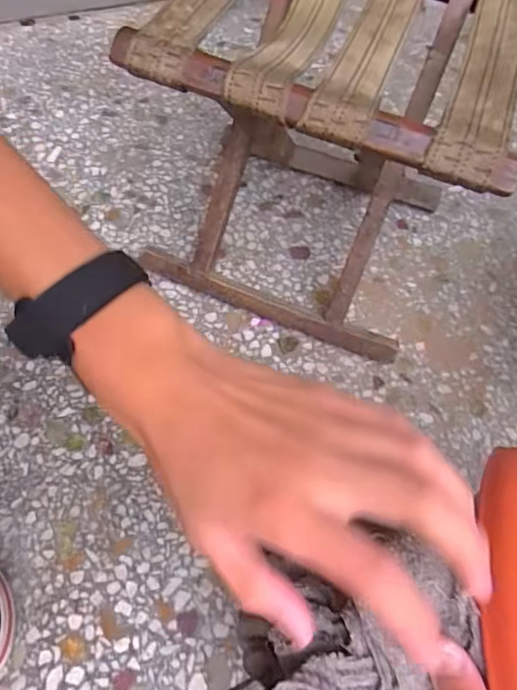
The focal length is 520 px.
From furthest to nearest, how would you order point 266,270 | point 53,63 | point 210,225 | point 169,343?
point 53,63 → point 266,270 → point 210,225 → point 169,343

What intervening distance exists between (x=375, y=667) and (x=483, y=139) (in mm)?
319

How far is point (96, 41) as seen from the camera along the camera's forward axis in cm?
82.8

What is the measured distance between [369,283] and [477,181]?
288mm

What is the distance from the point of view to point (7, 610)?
0.415 m

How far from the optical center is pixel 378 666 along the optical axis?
0.773ft

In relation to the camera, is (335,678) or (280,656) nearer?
(335,678)

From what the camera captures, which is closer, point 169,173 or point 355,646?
point 355,646

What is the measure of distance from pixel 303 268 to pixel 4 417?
377 mm

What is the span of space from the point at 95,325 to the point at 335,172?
1.783ft

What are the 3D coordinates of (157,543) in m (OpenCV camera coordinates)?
(-0.093, 0.181, 0.487)

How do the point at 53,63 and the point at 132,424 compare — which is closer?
the point at 132,424

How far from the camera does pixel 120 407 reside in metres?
0.247

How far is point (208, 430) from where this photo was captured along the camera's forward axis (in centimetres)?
23.7

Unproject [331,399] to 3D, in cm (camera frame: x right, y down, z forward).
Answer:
(3.4, 2.5, 25.1)

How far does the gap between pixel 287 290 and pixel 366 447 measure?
40.8 centimetres

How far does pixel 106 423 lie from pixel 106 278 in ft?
1.070

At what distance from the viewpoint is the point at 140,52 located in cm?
37.9

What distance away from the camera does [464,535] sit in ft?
0.720

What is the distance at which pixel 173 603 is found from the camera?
46.5 cm

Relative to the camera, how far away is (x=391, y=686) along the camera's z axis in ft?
0.763

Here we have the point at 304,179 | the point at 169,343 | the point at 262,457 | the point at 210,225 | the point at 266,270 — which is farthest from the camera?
the point at 304,179

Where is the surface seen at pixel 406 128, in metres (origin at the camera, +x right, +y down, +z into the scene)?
(0.103, -0.152, 0.362)
